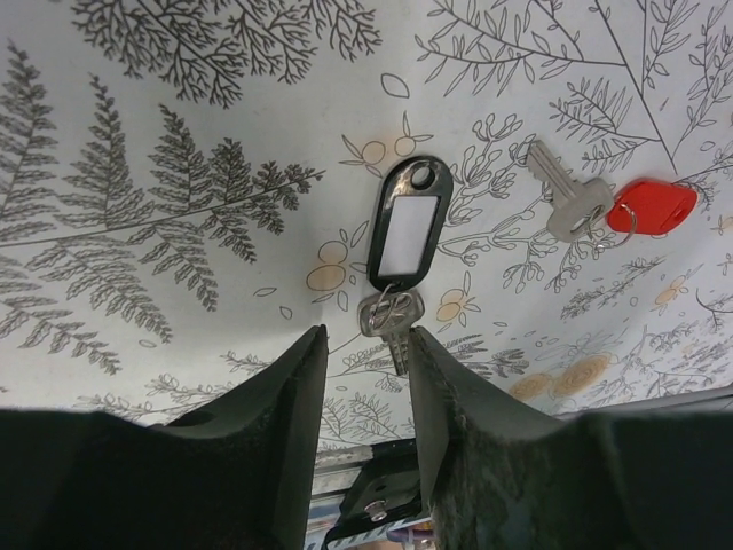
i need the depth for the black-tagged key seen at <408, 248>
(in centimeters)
about 14.4 centimeters

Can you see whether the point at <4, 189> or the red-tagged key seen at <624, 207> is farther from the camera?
the red-tagged key seen at <624, 207>

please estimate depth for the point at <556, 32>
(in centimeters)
about 11.5 centimeters

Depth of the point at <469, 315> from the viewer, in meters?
about 0.184 meters

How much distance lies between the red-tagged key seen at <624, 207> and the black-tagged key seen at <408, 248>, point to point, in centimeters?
about 8.9 centimeters

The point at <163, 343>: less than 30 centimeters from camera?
yes

